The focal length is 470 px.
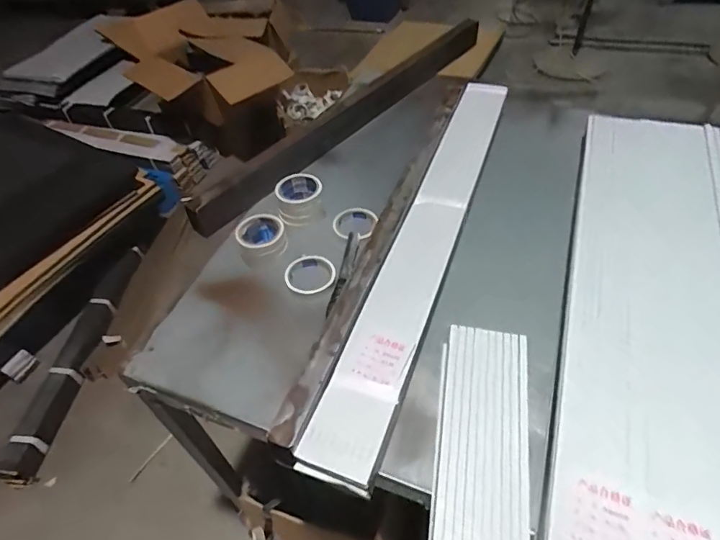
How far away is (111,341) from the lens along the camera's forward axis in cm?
161.6

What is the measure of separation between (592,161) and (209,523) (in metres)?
1.36

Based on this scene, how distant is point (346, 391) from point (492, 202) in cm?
52.2

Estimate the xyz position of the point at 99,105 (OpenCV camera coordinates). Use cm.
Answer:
(-122.2, -76.9, 213.8)

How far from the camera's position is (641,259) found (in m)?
0.79

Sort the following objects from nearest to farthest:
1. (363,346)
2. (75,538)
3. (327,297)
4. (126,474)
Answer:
1. (363,346)
2. (327,297)
3. (75,538)
4. (126,474)

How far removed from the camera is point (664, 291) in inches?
29.10

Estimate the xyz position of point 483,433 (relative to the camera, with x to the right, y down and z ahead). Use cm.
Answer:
(15.8, 21.1, 61.0)

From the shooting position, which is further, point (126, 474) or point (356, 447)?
point (126, 474)

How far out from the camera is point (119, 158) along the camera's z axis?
1.99 m

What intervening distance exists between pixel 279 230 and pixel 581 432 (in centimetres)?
59.5

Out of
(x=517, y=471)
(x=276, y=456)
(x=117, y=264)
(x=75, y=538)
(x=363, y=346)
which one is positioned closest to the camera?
(x=517, y=471)

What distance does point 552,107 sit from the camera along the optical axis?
116.9 cm

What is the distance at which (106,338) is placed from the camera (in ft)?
5.29

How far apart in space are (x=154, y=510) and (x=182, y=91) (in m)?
1.65

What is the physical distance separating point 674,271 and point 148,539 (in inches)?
56.23

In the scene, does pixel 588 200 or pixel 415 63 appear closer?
pixel 588 200

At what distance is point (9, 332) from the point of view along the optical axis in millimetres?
1533

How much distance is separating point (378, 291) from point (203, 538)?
3.354 feet

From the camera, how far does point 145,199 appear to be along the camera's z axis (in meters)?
1.80

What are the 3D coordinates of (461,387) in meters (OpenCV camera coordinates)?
(0.139, 0.162, 0.649)

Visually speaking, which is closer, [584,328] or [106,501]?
[584,328]

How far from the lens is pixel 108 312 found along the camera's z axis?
5.740 ft
